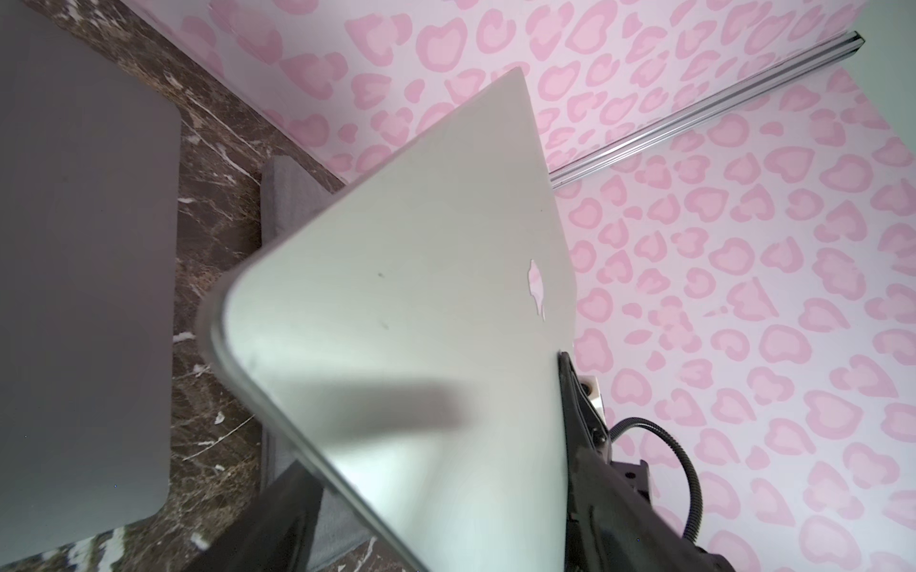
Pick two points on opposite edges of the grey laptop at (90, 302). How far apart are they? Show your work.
Actual size: about 30.5 cm
Endpoints: (90, 49), (90, 536)
Apparent size = 536 - 49 = 487 px
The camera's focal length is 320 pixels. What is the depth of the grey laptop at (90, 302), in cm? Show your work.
Distance from the camera = focal length * actual size / apparent size = 320 * 30.5 / 487 = 20.0 cm
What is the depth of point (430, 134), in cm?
11.2
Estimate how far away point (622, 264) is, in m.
0.71
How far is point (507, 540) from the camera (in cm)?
11.9
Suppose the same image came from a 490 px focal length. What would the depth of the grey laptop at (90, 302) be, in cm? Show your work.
Distance from the camera = focal length * actual size / apparent size = 490 * 30.5 / 487 = 30.7 cm
